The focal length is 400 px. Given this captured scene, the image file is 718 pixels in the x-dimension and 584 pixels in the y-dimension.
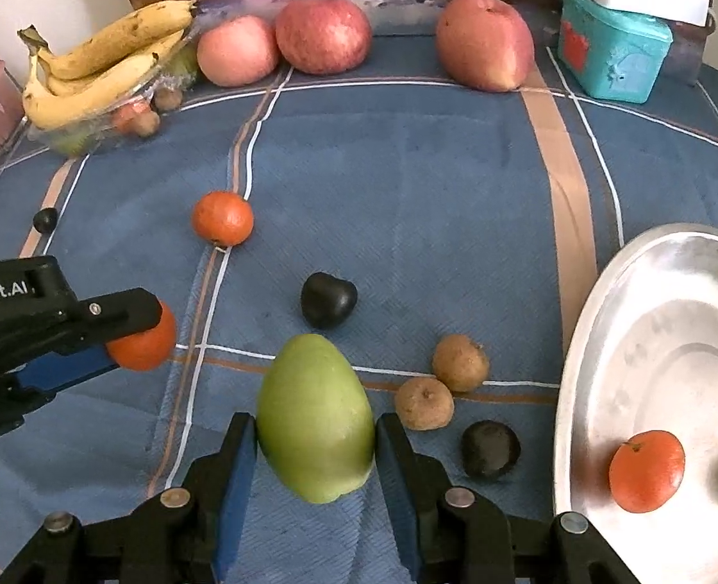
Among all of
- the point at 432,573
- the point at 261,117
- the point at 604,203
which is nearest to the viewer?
the point at 432,573

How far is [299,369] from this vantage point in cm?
11.0

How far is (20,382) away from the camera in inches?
4.63

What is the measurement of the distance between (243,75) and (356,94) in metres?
0.104

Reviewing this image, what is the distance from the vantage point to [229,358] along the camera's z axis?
0.663 feet

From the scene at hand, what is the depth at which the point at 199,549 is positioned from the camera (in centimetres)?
6.1

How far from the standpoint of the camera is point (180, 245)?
0.790 ft

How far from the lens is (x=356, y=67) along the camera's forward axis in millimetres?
299

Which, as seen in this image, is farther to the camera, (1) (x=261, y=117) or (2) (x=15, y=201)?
(2) (x=15, y=201)

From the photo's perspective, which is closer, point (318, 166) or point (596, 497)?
point (596, 497)

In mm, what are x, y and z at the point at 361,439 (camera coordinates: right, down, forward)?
(1, 43, 109)

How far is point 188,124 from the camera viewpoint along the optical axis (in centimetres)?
29.7

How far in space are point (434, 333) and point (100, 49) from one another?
0.371 meters

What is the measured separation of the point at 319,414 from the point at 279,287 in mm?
121

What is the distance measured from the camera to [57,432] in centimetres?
19.4

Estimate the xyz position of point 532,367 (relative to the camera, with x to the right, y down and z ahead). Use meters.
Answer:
(0.087, 0.035, 0.180)

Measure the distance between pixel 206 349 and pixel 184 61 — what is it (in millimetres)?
270

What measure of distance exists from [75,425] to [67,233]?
173 millimetres

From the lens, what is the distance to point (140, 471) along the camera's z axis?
0.179 metres

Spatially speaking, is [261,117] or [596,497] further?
[261,117]

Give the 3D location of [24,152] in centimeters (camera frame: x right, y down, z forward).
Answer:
(-44.9, -20.8, 36.9)

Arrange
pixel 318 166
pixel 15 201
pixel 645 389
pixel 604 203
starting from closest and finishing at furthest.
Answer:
pixel 645 389 → pixel 604 203 → pixel 318 166 → pixel 15 201

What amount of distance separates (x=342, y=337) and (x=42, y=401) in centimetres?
15.2
